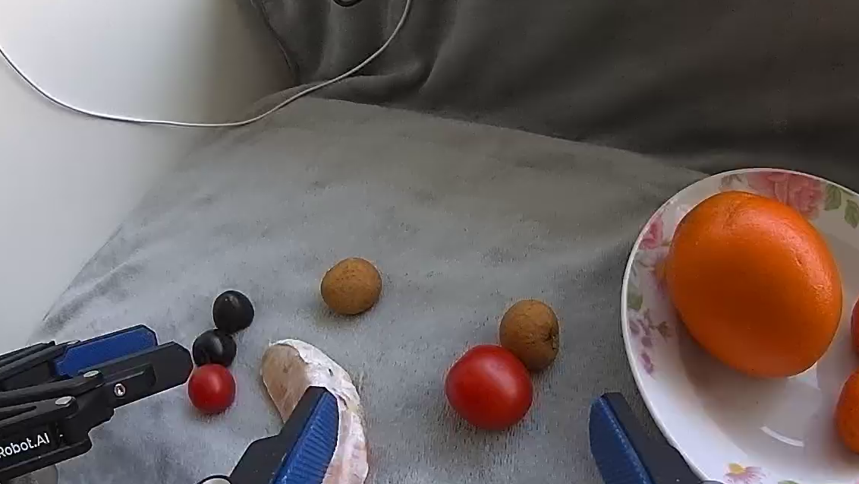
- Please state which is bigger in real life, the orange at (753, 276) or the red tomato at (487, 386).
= orange
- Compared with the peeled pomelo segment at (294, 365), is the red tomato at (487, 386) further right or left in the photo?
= right
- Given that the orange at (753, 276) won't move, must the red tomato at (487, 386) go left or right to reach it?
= right
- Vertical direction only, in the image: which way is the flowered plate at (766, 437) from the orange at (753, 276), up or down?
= down
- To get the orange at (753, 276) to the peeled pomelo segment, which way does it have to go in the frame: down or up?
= down
